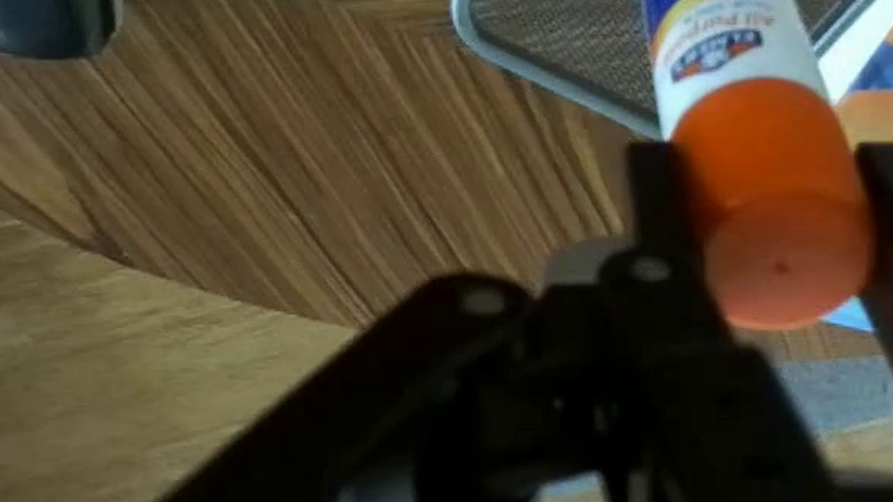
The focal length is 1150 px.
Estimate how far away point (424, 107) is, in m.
0.461
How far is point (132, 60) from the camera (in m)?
0.434
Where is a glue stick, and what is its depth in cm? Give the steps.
Pixel: (751, 129)
Endpoints: (661, 123), (819, 75)
Apparent size = sqrt((819 - 661)^2 + (123 - 75)^2) = 165 px
Real size ≈ 2.5 cm
Depth = focal length * real size / apparent size = 1150 * 2.5 / 165 = 17.4 cm
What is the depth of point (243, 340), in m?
1.823
